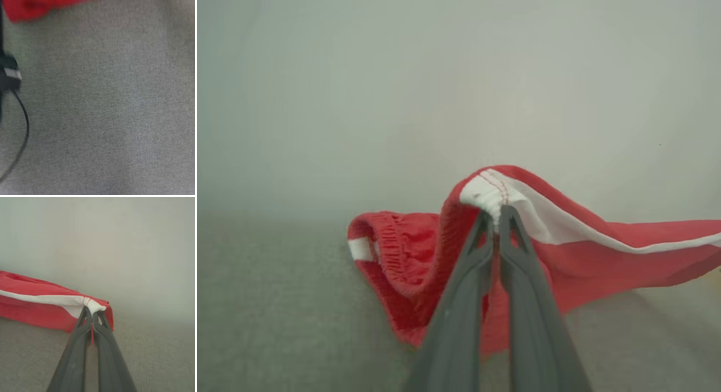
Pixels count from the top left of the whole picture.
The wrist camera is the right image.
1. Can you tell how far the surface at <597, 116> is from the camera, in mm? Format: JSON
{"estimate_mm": 455}
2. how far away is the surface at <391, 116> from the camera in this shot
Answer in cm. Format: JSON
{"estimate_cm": 36.4}
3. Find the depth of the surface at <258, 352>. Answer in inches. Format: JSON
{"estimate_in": 4.9}
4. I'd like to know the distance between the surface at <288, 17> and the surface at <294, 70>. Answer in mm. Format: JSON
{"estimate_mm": 51}
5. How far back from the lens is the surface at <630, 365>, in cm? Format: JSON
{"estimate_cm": 19.4}
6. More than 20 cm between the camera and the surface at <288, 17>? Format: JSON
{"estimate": true}
